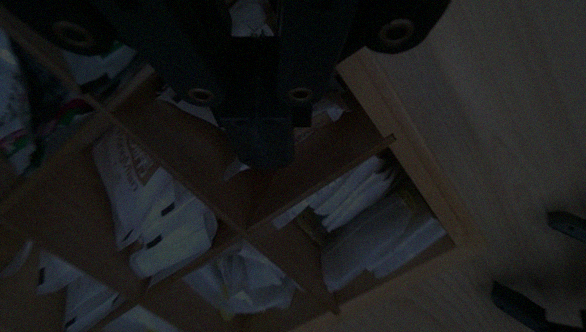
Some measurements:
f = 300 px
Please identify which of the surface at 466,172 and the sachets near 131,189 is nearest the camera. the sachets near 131,189
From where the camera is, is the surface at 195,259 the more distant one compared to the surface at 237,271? no
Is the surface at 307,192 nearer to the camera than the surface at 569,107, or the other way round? the surface at 307,192
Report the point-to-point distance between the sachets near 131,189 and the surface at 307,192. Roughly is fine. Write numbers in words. three inches
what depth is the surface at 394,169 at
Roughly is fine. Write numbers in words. six inches
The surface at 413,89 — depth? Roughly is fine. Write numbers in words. seven inches
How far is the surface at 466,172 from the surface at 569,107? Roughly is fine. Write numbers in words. three inches
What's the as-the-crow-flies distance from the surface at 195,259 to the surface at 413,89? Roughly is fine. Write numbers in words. six inches
